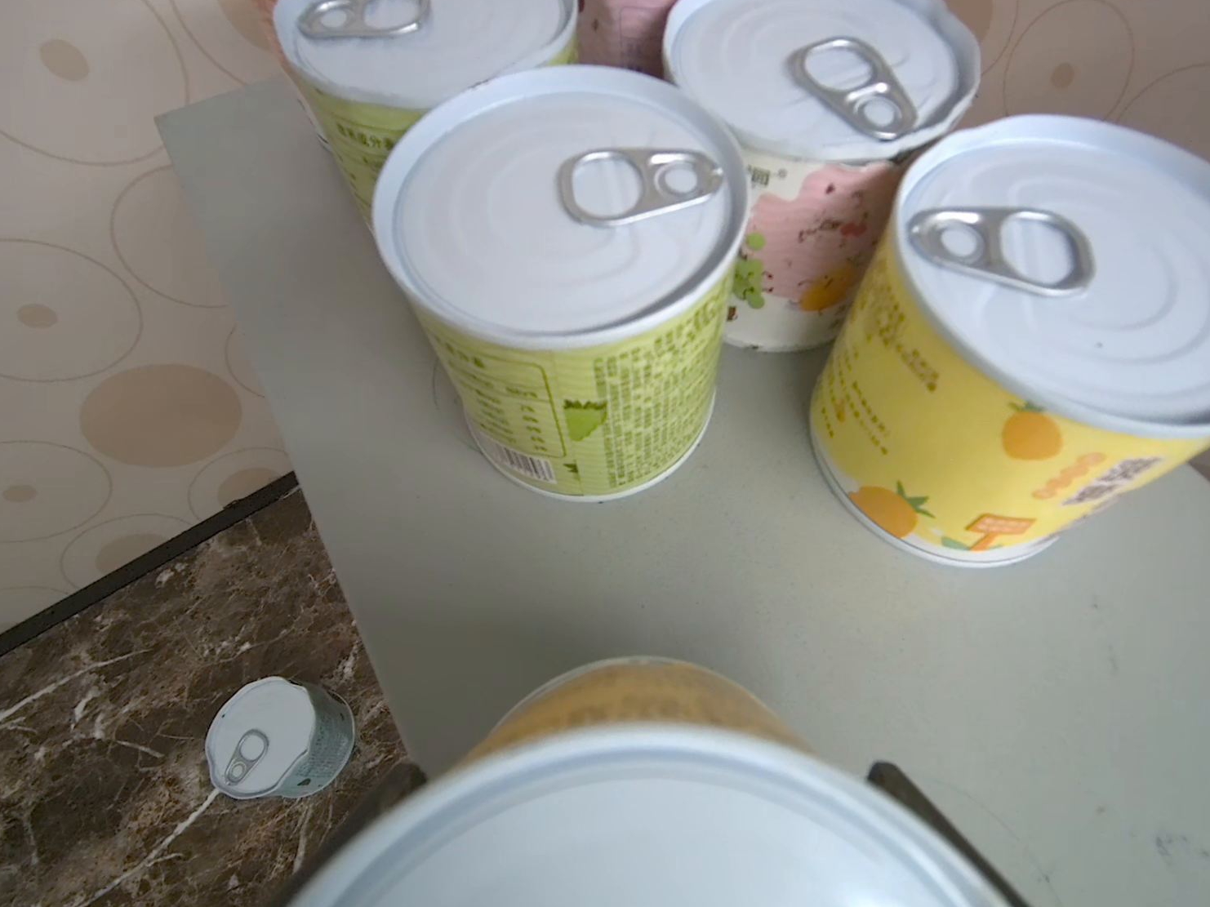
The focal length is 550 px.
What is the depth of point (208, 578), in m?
0.503
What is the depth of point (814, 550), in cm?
14.2
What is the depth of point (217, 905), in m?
0.398
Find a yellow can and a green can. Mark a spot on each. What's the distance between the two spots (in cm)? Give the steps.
Yellow can: at (1056, 351), depth ≈ 9.5 cm
Green can: at (570, 273), depth ≈ 10.4 cm
Difference in the image plane ≈ 8.7 cm
Depth difference = 10.4 - 9.5 = 0.9 cm
Distance = sqrt(difference in the image plane^2 + depth difference^2) = sqrt(8.7^2 + 0.9^2) = 8.7 cm
